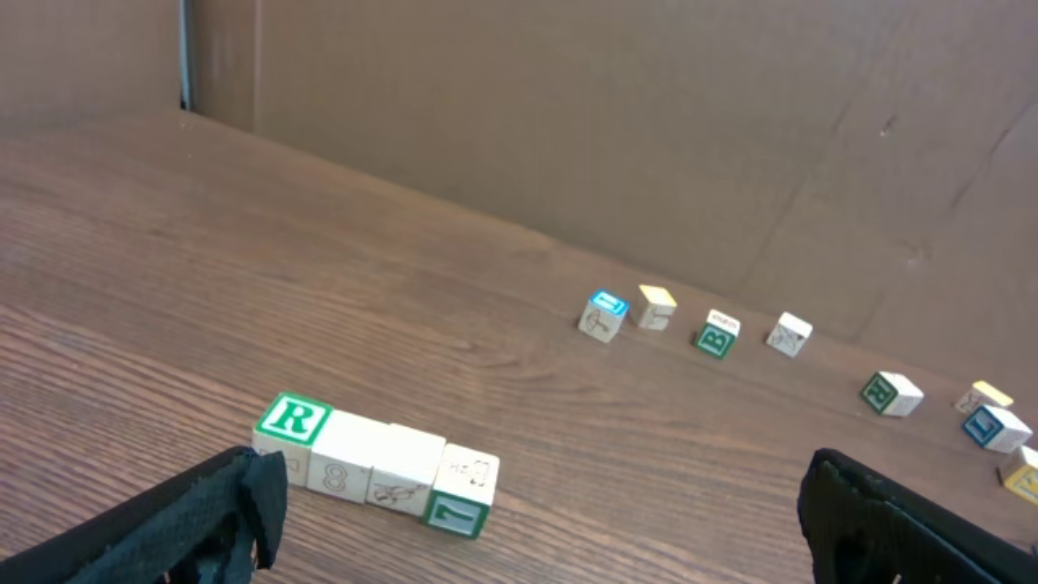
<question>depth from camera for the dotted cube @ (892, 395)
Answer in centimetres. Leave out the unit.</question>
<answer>47.6</answer>
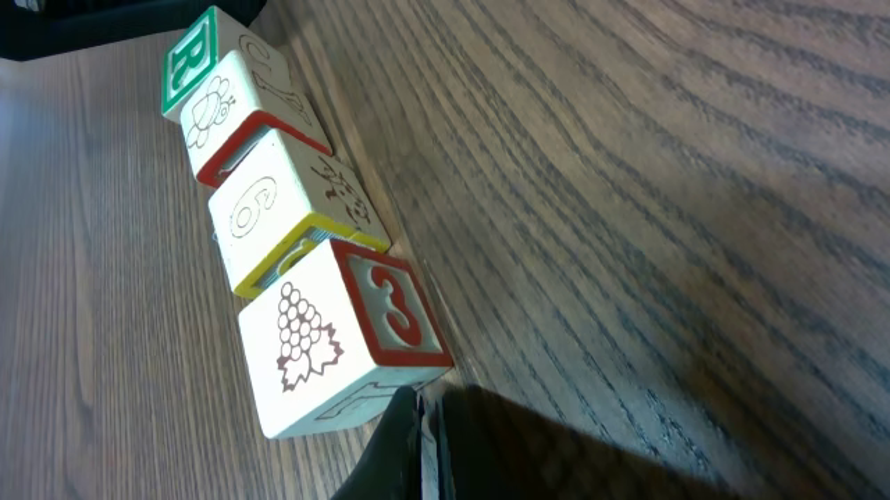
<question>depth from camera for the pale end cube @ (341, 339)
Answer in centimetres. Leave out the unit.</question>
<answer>8.5</answer>
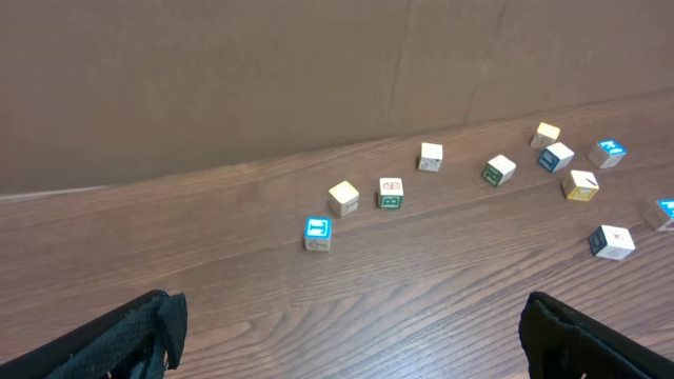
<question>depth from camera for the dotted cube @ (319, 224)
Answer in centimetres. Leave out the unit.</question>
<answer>42.2</answer>
